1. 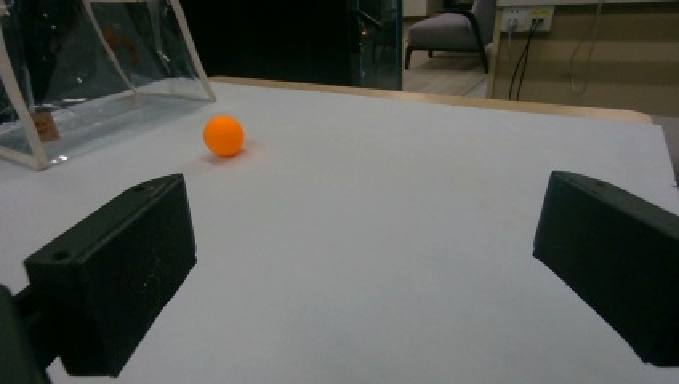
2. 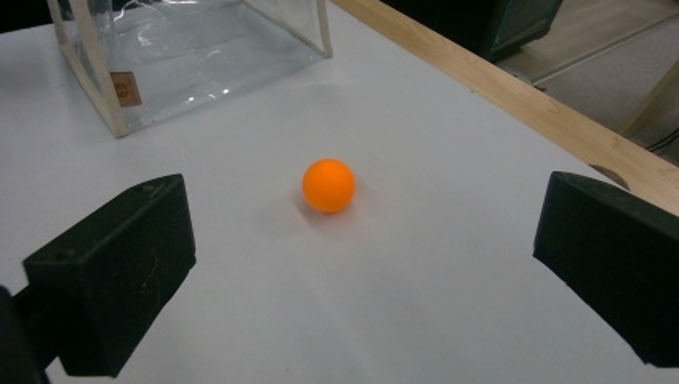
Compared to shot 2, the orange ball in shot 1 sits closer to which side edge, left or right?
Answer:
left
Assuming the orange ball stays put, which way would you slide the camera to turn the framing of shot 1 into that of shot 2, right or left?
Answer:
left
